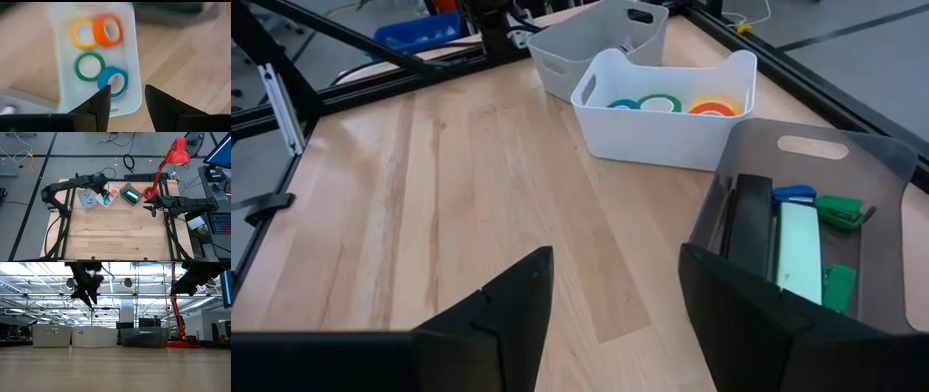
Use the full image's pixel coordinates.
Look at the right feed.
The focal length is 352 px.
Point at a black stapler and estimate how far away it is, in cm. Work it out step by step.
Position in the image: (751, 227)
Endpoints: (725, 225), (771, 227)
Apparent span = sqrt((771 - 725)**2 + (227 - 225)**2) = 46 px
Real span ~ 3.6 cm
Depth = focal length * real span / apparent span = 352 * 3.6 / 46 = 27.5 cm
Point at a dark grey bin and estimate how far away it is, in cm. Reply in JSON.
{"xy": [886, 173], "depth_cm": 29.1}
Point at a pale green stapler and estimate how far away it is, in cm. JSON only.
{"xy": [800, 256], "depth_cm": 26.0}
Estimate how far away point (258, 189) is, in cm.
53.8
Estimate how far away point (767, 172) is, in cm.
35.6
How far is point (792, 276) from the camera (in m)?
0.248
